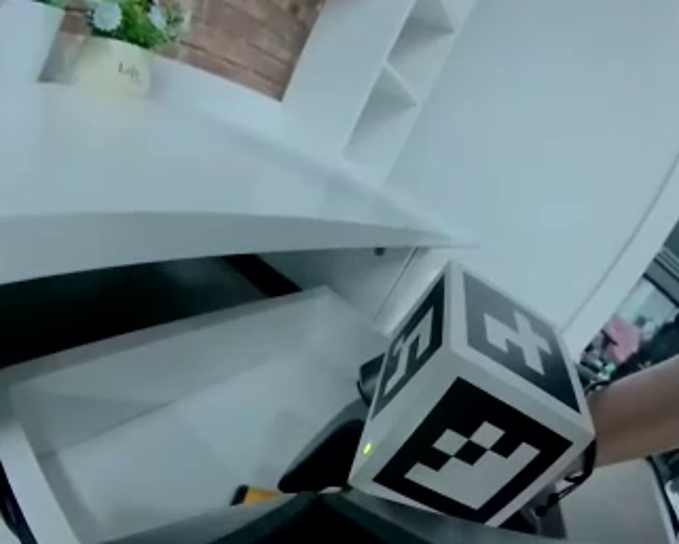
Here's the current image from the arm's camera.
Taking depth into account, the spot at pixel <546, 92> and the spot at pixel <561, 109> are 2.8 inches apart.
The spot at pixel <424, 121> appears at a camera distance of 40.3 inches.
The spot at pixel <424, 121> and the spot at pixel <390, 142> are 6.9 inches apart.
The spot at pixel <551, 299> sits 40.0 inches from the camera.
